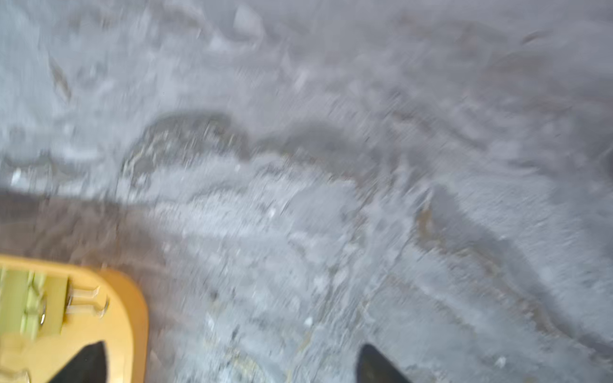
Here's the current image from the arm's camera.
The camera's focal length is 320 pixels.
(1) Compute the depth of the point at (215, 91) in camera coordinates. Use m.
Solution: The distance from the camera to the point at (215, 91) is 0.269 m.
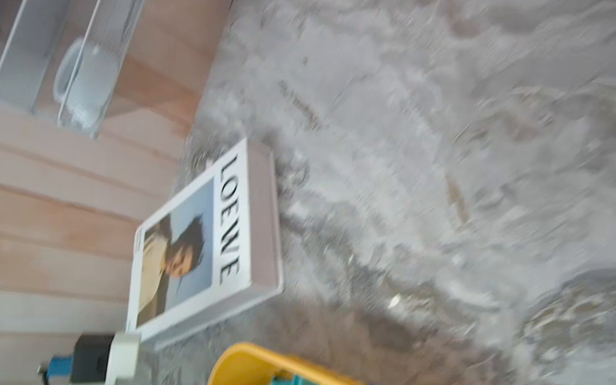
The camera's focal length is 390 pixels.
(2) Compute the depth of the point at (187, 245) in camera coordinates. Use m.
Solution: The distance from the camera to the point at (187, 245) is 0.515 m.
